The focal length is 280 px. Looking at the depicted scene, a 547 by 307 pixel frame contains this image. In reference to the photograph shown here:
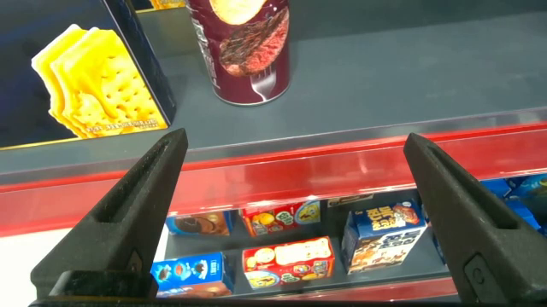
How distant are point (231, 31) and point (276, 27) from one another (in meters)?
0.029

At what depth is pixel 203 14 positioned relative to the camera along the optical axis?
0.549ft

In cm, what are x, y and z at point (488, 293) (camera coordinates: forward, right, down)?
(7.3, 5.7, 3.6)

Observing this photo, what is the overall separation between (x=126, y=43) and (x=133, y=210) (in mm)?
121

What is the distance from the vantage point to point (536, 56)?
0.231 m

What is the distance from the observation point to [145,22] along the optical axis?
1.034ft

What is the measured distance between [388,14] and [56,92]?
30.2cm

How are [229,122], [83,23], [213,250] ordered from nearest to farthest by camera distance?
1. [83,23]
2. [229,122]
3. [213,250]

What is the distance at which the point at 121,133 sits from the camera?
200mm

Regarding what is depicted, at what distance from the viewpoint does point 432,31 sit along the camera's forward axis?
0.264m

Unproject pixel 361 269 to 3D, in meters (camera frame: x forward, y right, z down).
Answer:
(0.476, 0.153, 0.192)

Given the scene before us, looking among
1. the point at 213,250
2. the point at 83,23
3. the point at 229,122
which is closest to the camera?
the point at 83,23

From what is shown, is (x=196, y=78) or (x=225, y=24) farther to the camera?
(x=196, y=78)

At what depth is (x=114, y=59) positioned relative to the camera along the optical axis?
0.538 ft

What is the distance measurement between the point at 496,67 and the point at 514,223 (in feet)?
0.689

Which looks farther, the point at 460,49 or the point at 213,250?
the point at 213,250

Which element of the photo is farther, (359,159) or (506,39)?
(506,39)

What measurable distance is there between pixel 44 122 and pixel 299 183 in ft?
0.584

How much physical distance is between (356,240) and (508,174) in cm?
22.9

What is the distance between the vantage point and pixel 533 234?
0.241 ft

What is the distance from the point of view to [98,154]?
7.51 inches

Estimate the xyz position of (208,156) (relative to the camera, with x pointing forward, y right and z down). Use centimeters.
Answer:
(19.0, -4.3, -0.1)

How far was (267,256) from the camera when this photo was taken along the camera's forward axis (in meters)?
0.438
